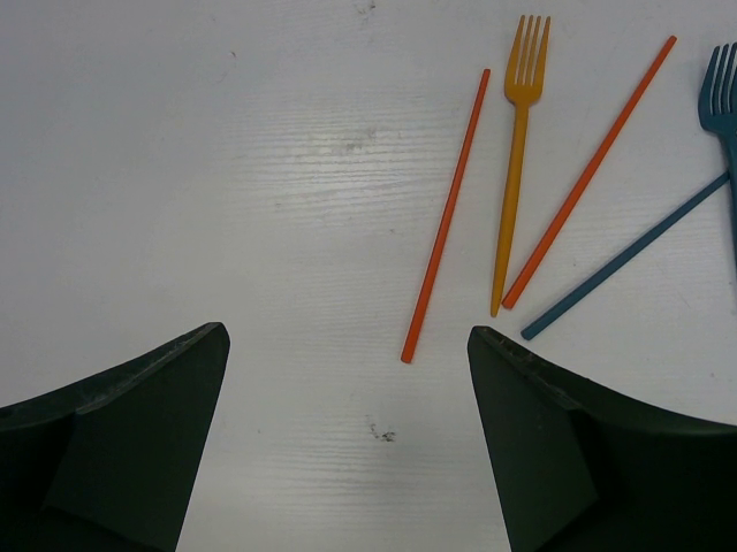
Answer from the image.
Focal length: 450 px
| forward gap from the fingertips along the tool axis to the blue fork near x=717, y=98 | 0.167 m |
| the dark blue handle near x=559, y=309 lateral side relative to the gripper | right |
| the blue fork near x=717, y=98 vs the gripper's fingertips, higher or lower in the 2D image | higher |
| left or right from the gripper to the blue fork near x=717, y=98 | right |
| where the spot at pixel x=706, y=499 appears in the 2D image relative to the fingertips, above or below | below |
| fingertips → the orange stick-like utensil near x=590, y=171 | 0.202 m |
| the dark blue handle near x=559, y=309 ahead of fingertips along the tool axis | 0.078 m |
